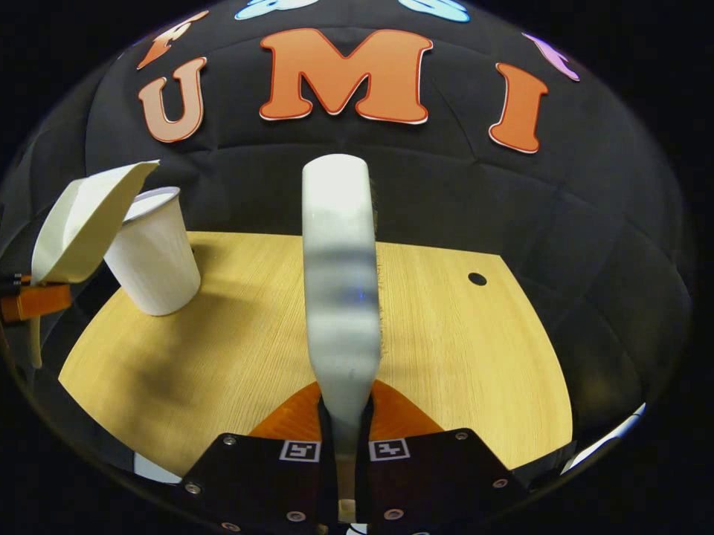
Estimate the camera's range to the white garbage bin at pixel (154,255).
Answer:
10.8 inches
Work out how far point (344,100) is from the camera's viewpoint.
Answer:
13.6 inches
What's the camera's distance to point (301,107)?
Answer:
13.9 inches
What's the camera's distance to point (341,241)?
Answer:
4.1 inches
Taking depth into account, what's the distance between point (436,374) and the white garbage bin at pixel (154,255)?
Answer:
18.6 inches
how far away is point (317,420) from point (301,107)
Answer:
20.3 inches
